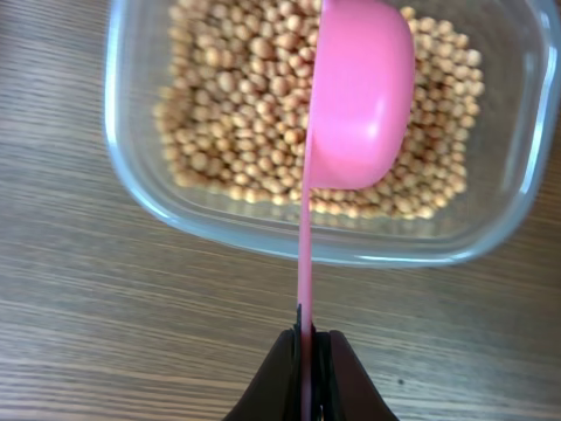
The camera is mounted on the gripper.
Q1. Is the surface at (511, 330) or the surface at (332, 64) the nearer one?
A1. the surface at (332, 64)

Q2. Depth order question: does the surface at (434, 94) come after the surface at (403, 52) going away from the camera? Return a boolean.
A2. true

Q3. Estimate the distance from the camera to the surface at (236, 143).
A3. 17.1 cm

Q4. Quick one: depth of the surface at (350, 28)?
A4. 12.3 cm

Q5. distance the surface at (77, 39) and the surface at (350, 28)
A5. 14.5 cm

Q6. Work out how far the surface at (511, 330) is from the surface at (236, 143).
A6. 20.1 cm

Q7. Need depth of the surface at (77, 39) from the camera.
A7. 19.5 cm

Q8. From the surface at (403, 52), how far is the surface at (434, 94)?
A8. 5.8 cm

